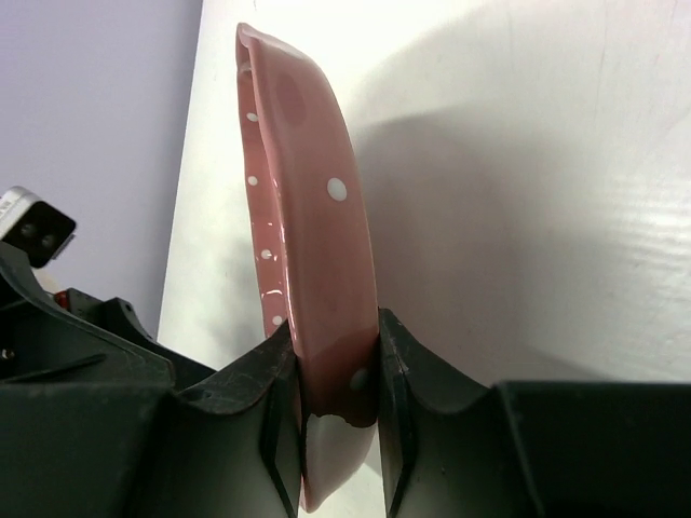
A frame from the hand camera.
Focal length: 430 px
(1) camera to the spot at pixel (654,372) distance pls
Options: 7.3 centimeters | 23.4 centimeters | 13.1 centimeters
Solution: 13.1 centimeters
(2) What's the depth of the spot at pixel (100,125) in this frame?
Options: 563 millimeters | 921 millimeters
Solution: 563 millimeters
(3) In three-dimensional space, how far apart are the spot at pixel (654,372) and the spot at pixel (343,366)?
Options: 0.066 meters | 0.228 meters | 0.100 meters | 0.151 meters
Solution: 0.100 meters
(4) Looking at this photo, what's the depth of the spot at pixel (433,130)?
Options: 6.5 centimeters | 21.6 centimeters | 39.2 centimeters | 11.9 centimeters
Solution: 21.6 centimeters
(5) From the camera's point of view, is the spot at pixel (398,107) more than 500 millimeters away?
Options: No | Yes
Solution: No
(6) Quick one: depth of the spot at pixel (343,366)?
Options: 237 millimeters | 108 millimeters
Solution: 108 millimeters
